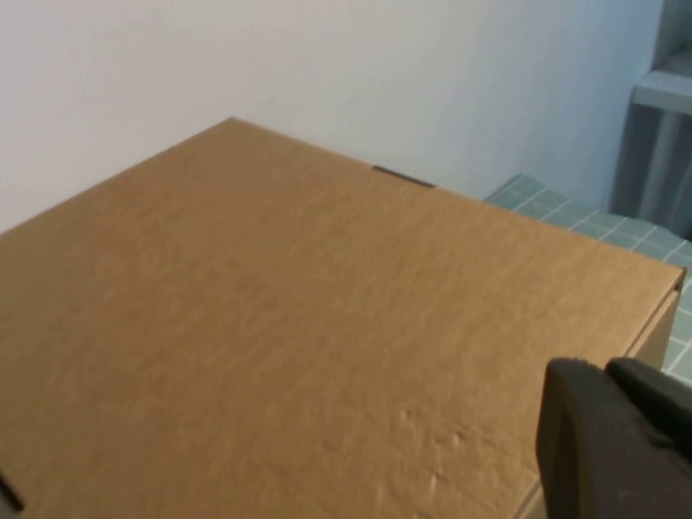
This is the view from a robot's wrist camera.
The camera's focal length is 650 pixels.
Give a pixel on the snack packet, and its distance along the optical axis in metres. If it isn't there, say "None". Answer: None
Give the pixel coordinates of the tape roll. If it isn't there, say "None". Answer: None
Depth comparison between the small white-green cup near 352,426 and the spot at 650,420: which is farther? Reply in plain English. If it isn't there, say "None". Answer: None
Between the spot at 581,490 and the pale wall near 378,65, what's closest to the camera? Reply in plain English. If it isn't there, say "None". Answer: Closer: the spot at 581,490
